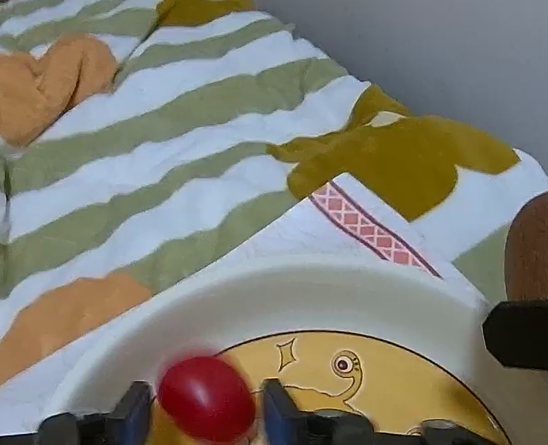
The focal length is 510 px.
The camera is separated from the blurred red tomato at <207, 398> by 14.3 centimetres.
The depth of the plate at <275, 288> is 19.0 centimetres.
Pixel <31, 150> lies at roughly 56.3 centimetres from the camera.
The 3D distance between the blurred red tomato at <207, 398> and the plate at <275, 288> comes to 5.8 centimetres.
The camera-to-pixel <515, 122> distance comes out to 67.8 centimetres.
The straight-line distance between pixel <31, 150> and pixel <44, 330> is 29.5 centimetres.
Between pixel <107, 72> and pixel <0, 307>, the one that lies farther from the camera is pixel <107, 72>.
